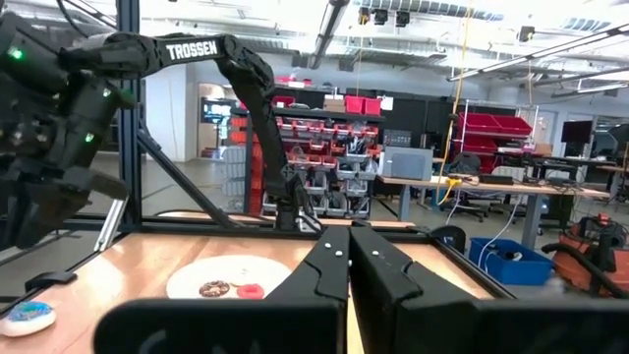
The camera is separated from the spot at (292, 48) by 490.8 centimetres.
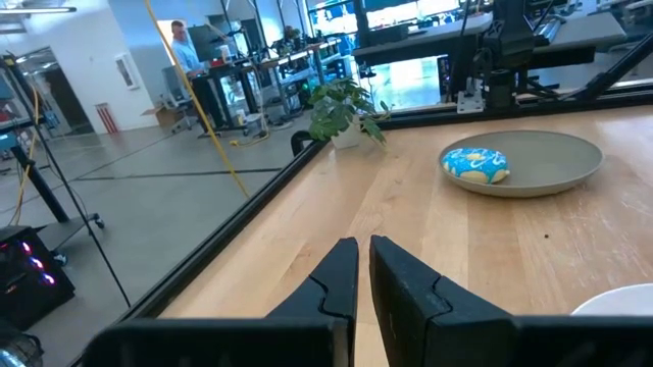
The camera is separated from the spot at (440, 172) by 50.2 centimetres.
